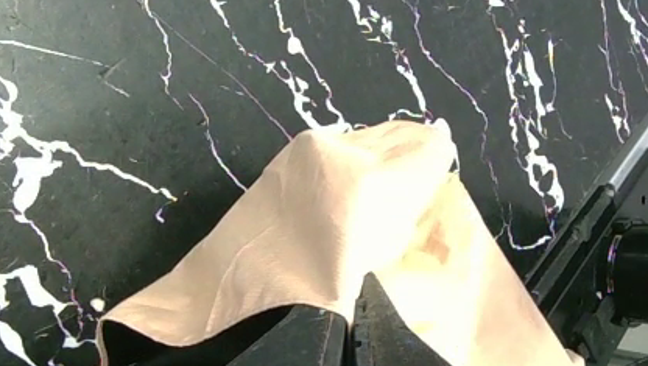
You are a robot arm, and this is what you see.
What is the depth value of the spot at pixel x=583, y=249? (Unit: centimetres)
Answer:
39.0 cm.
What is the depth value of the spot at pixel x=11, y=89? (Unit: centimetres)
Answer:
20.5 cm.
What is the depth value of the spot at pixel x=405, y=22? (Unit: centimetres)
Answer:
31.0 cm.
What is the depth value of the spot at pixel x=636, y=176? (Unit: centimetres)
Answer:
43.4 cm.
